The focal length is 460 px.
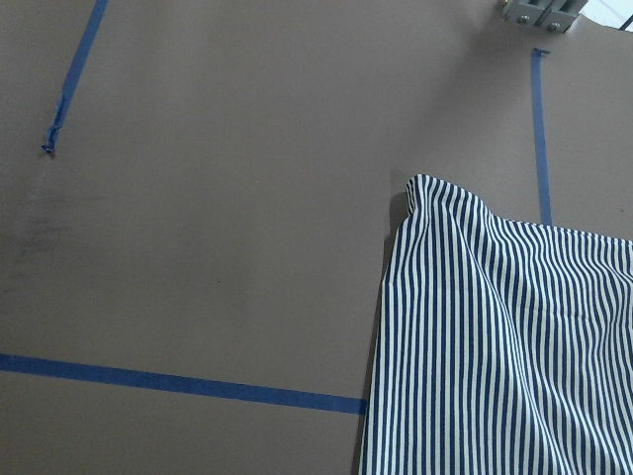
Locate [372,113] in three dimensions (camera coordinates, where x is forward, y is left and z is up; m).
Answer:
(0.395, -0.048, 0.109)

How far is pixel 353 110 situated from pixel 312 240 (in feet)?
0.413

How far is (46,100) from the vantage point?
0.353 meters

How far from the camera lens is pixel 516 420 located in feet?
1.021

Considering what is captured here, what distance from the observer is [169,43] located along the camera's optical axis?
0.388 meters

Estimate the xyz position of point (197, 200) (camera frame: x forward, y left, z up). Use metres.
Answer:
(0.344, 0.089, 0.030)

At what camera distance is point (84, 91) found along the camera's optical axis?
36.1cm

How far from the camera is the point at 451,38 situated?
43.9 centimetres

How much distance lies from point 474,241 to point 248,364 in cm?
19.4

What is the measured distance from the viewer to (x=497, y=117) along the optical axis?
1.362 ft

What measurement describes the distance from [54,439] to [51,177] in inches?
7.04

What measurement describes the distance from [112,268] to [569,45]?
1.546ft

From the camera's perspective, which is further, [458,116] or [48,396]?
[458,116]

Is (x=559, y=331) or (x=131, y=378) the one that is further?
(x=559, y=331)

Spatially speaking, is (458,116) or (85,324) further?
(458,116)

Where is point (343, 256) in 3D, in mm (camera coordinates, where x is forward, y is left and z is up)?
(347, -20, -13)

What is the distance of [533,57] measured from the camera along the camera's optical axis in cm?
44.6

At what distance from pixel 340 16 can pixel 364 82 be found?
0.075 m

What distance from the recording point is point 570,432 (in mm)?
319

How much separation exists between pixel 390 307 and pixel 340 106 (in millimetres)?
176

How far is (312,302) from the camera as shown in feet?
1.086

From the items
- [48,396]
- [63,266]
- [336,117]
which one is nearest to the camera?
[48,396]

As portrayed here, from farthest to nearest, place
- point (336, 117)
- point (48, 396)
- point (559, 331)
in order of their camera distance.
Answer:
point (336, 117) → point (559, 331) → point (48, 396)
